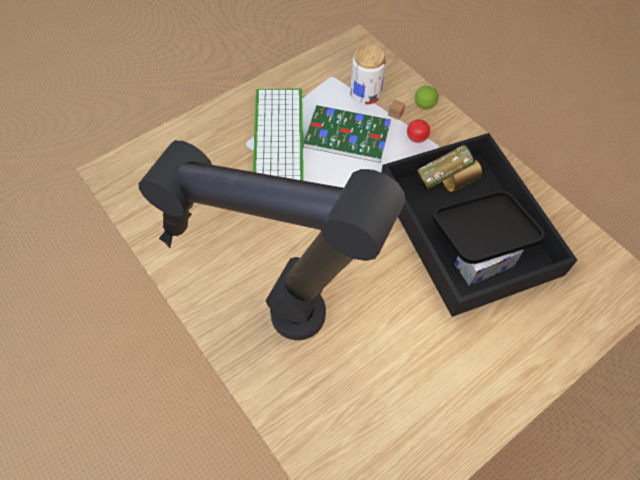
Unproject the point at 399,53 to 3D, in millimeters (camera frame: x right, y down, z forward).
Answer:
(367, -862, 2718)

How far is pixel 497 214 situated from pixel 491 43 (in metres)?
1.672

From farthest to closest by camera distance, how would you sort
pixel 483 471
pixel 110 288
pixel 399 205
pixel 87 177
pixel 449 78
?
pixel 449 78, pixel 110 288, pixel 483 471, pixel 87 177, pixel 399 205

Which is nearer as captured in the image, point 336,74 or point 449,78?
point 336,74

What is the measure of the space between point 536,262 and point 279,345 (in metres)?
0.637

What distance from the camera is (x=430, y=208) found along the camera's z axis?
147.0 centimetres

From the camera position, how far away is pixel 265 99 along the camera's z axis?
1.640 meters

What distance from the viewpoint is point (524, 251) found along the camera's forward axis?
141.0cm

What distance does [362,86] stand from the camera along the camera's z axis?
5.219 feet

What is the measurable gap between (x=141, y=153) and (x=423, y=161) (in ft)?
2.415

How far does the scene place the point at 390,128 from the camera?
1610mm

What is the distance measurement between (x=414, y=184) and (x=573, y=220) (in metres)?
0.402

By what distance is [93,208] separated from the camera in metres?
2.246

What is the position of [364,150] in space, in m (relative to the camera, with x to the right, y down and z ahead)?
(0.117, -0.236, 1.548)

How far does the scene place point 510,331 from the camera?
4.285ft

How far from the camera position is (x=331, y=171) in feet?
5.019

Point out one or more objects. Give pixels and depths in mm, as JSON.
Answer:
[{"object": "book", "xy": [347, 133], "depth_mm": 1577}, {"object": "can", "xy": [445, 167], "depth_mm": 1394}]
